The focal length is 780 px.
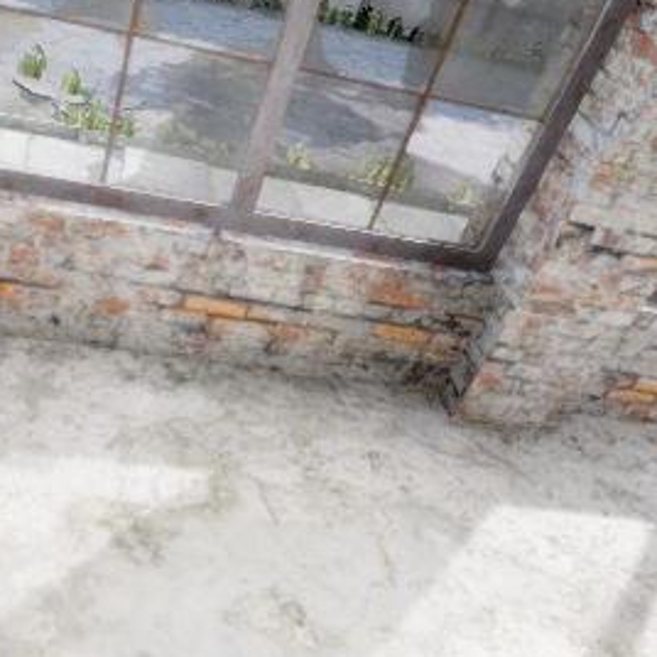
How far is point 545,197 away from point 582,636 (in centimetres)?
185

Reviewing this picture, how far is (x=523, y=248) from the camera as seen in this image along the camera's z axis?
389 cm

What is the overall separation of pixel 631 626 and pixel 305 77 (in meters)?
11.1

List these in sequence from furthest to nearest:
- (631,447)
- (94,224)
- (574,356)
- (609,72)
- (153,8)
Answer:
(153,8), (631,447), (574,356), (609,72), (94,224)

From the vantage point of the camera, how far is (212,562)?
2909 mm

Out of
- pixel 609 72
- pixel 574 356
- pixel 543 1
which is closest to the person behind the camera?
pixel 609 72

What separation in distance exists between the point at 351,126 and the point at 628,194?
8487mm

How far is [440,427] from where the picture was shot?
4.14 metres

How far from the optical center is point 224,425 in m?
3.56

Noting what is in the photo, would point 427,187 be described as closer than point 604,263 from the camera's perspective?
No

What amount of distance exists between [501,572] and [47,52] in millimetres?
9677

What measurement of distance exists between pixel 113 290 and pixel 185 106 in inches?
291

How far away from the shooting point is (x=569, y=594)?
3490mm

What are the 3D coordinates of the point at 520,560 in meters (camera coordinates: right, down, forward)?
(0.77, 0.98, 3.55)

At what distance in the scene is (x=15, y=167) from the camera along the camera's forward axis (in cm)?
321

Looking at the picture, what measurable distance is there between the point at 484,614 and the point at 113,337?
6.54 feet

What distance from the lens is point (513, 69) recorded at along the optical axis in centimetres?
1825

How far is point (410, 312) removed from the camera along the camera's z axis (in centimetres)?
400

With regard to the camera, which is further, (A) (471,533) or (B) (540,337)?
(B) (540,337)

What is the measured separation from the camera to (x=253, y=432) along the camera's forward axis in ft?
11.8

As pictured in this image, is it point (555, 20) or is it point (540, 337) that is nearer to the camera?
point (540, 337)

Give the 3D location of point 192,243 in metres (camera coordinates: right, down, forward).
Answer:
(-0.63, -0.38, 3.48)

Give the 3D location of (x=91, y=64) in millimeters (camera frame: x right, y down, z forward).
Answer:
(-3333, -3691, 10558)
